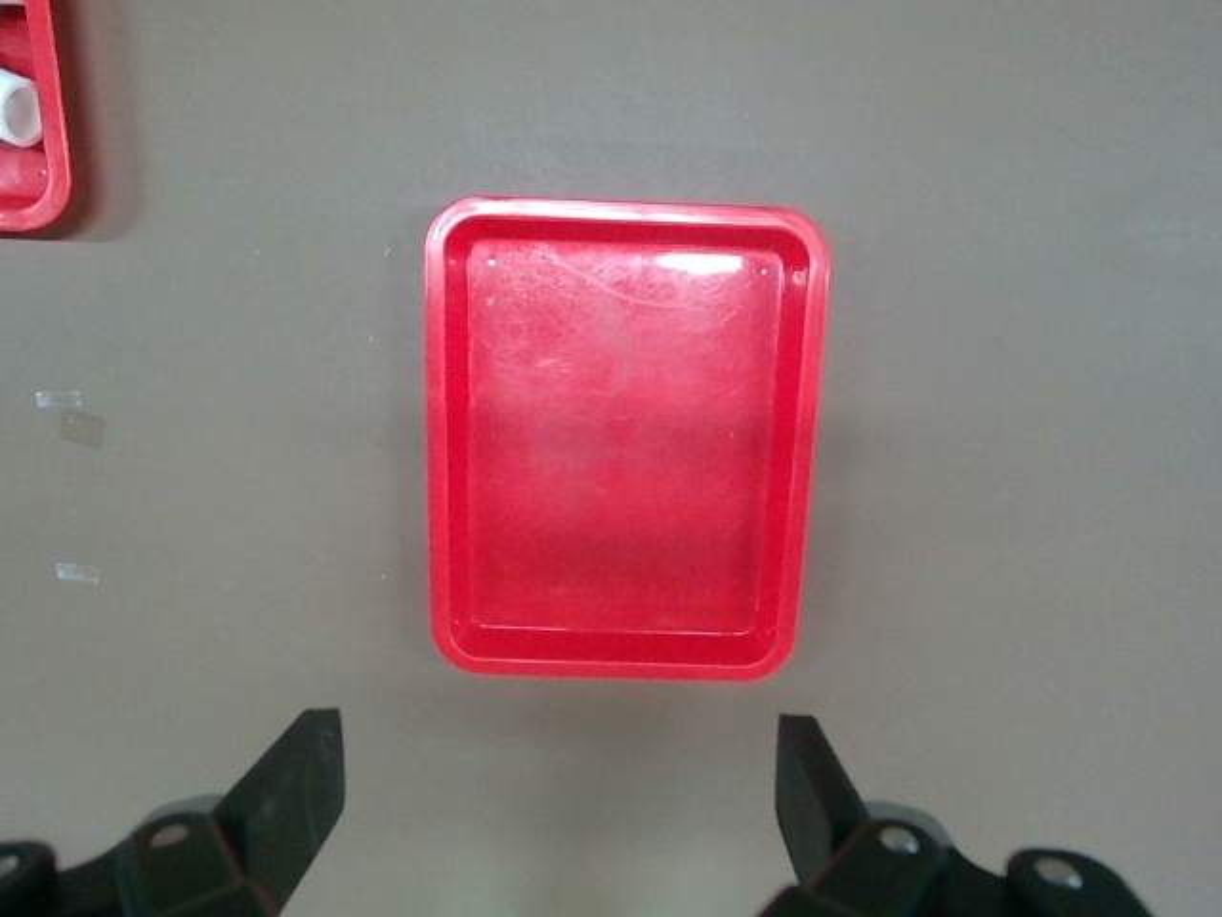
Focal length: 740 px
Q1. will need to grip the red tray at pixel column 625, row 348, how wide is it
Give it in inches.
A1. 10.3

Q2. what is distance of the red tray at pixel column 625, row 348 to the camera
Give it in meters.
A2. 0.519

